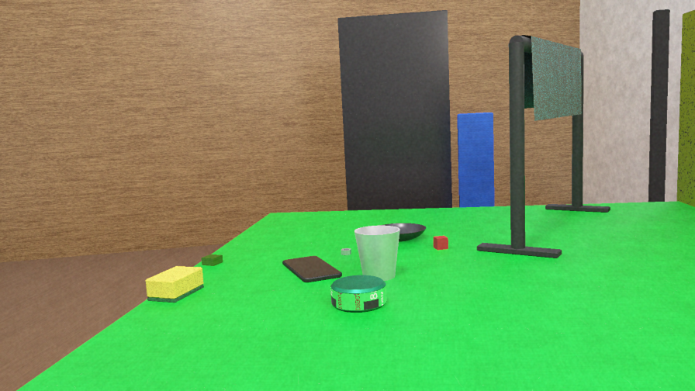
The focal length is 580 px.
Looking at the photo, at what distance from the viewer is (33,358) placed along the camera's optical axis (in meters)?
2.37

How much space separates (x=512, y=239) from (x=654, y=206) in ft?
2.15

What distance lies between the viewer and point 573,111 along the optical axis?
1.40 m

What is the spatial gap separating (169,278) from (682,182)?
4.535ft

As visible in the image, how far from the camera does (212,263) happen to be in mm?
1173

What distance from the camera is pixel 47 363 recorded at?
2.31 meters

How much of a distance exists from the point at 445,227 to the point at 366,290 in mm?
617

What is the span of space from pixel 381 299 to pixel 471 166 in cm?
150.1

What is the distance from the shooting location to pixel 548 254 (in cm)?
110.5

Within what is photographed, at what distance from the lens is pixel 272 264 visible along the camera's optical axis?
115.8 cm

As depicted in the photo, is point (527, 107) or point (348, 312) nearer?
point (348, 312)

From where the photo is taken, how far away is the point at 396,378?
64.2 cm

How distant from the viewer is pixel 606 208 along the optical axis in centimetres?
151.2

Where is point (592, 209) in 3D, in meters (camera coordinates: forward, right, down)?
(1.530, 0.646, 0.036)

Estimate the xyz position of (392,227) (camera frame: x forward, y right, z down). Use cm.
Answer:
(105.0, 8.0, 5.8)

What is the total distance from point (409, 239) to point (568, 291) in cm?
44.0

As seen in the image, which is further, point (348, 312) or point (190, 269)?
point (190, 269)

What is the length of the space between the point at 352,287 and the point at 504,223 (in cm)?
69.2

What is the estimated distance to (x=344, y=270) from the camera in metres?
1.09

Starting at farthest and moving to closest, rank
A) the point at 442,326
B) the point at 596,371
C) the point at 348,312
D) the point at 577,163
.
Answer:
1. the point at 577,163
2. the point at 348,312
3. the point at 442,326
4. the point at 596,371

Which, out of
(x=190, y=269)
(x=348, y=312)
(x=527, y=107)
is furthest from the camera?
(x=527, y=107)

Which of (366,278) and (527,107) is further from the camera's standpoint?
(527,107)

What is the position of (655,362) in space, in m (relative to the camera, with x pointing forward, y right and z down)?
(0.649, 0.343, 0.187)
